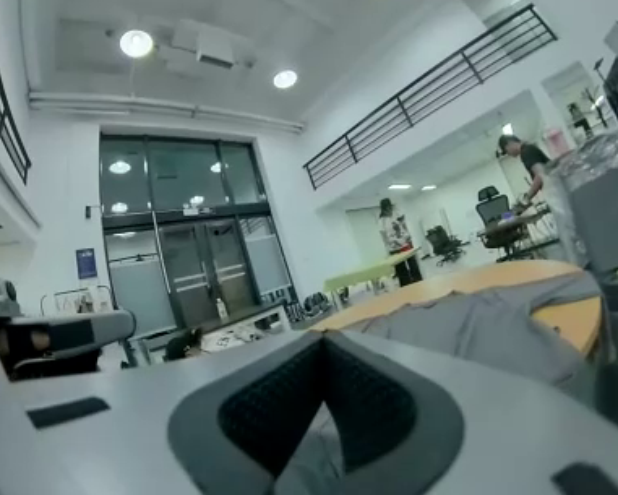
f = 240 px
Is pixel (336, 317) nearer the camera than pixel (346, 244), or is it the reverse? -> pixel (336, 317)
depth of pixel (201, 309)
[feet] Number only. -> 14.4
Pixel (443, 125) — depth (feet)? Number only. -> 11.8
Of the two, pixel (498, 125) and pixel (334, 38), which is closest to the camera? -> pixel (498, 125)
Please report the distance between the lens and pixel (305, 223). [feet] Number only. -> 19.9
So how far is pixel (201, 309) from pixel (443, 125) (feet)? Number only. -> 18.0
